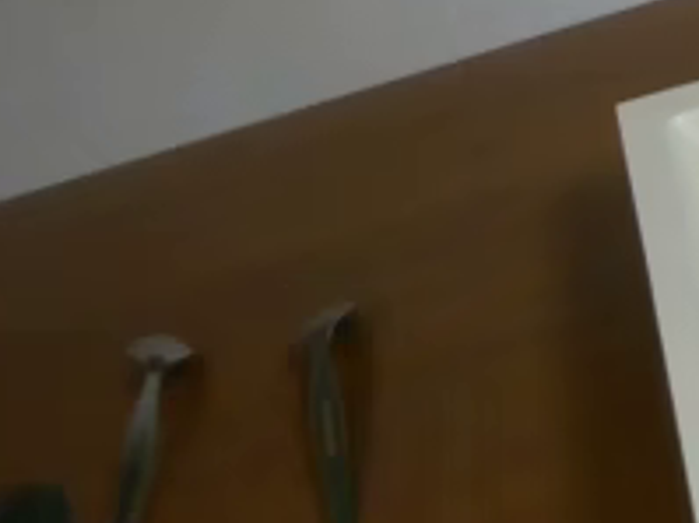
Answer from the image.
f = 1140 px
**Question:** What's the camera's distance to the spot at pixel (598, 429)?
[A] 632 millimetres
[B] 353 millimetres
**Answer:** B

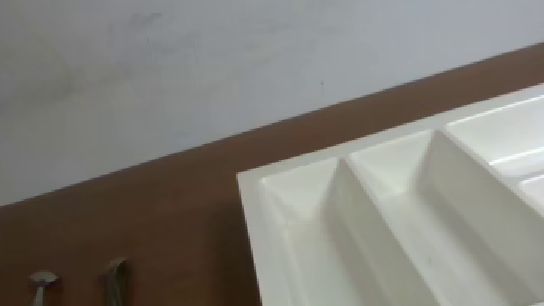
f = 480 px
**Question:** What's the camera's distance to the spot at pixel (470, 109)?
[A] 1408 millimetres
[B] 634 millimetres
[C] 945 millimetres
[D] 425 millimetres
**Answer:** D

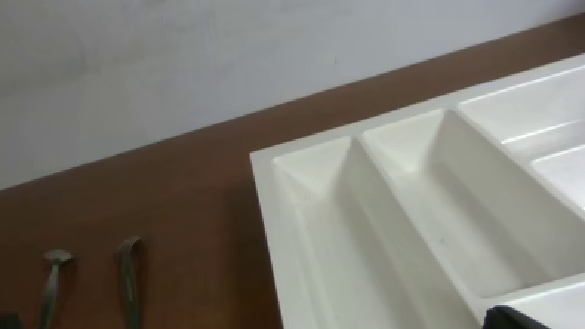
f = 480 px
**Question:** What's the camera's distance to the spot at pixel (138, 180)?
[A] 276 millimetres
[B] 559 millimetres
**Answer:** B

